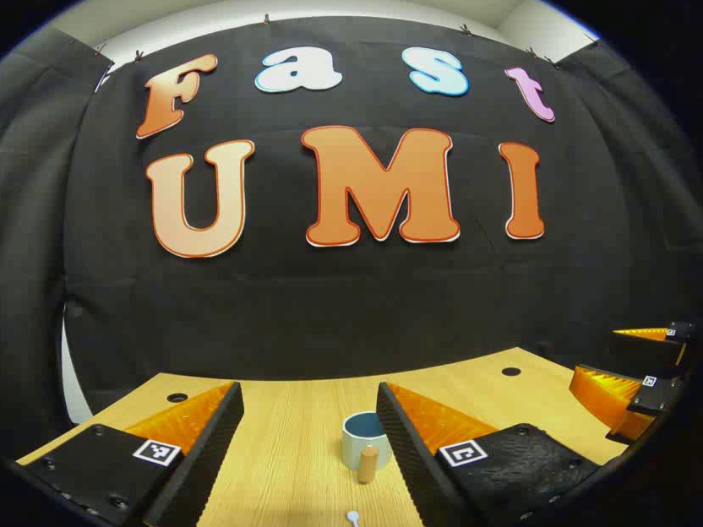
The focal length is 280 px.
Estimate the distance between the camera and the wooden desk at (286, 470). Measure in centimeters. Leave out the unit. 32.1
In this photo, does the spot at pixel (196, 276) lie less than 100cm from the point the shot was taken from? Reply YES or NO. YES.
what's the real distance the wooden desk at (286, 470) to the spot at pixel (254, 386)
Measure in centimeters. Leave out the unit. 33.9
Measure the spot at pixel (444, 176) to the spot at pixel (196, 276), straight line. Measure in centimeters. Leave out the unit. 71.6
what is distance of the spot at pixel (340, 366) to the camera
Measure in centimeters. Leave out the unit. 67.7
